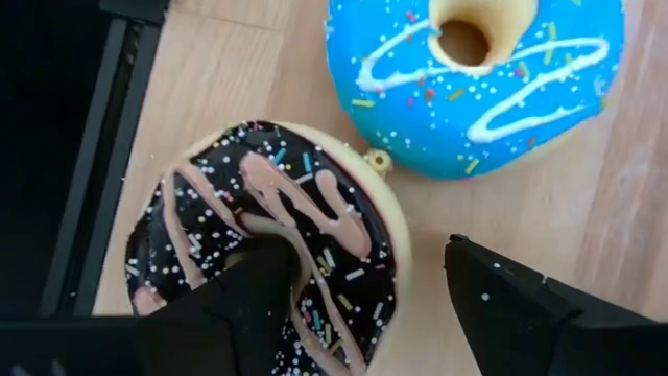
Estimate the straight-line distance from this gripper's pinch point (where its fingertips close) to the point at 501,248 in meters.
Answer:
0.045

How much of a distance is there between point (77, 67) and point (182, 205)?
0.077 meters

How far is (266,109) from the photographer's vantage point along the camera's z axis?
0.116m

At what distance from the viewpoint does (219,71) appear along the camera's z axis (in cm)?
11.7

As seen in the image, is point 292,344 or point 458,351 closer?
point 292,344

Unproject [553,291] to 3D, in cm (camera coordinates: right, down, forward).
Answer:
(4.2, 2.0, 6.5)

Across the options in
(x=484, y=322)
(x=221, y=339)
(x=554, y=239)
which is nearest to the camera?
(x=221, y=339)

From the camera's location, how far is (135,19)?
11.7cm

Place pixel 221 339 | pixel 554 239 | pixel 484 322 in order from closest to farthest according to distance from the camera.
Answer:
pixel 221 339
pixel 484 322
pixel 554 239

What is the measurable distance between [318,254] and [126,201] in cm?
7.7

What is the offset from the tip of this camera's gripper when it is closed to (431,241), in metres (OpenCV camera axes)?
(0.022, -0.001, 0.004)

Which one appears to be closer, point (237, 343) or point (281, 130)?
point (237, 343)

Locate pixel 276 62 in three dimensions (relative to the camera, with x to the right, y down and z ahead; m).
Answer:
(-0.020, -0.044, 0.116)

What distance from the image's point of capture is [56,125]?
119mm

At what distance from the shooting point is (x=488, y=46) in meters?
0.099

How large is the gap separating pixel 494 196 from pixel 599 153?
0.038 meters

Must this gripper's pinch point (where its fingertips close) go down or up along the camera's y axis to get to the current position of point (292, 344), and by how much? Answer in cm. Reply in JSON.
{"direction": "down", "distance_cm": 2.2}

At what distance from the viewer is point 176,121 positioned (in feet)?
0.384

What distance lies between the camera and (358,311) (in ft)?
0.279

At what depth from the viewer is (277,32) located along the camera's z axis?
0.380 ft

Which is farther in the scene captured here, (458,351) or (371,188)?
(458,351)

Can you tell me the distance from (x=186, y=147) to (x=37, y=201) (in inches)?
2.27

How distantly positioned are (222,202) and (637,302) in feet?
0.443

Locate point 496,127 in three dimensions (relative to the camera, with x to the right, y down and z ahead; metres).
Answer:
(0.041, -0.016, 0.086)

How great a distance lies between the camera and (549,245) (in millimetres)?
112

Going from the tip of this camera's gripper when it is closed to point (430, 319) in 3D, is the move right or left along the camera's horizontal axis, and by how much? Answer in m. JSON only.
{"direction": "right", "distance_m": 0.022}
